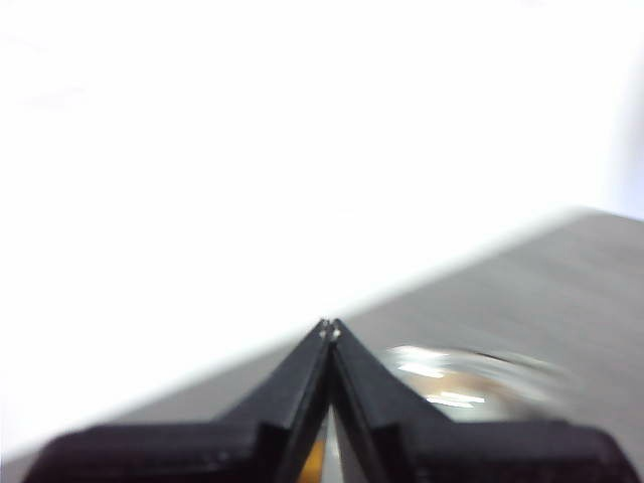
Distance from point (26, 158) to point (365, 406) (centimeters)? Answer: That's roughly 65.2 cm.
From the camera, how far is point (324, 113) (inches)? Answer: Roughly 29.7 in.
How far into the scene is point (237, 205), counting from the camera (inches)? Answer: Depth: 29.4 in.
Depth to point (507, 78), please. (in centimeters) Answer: Roughly 89.7 cm.
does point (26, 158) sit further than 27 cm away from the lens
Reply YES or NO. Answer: YES
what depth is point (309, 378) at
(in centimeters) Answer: Close to 9.6 cm.
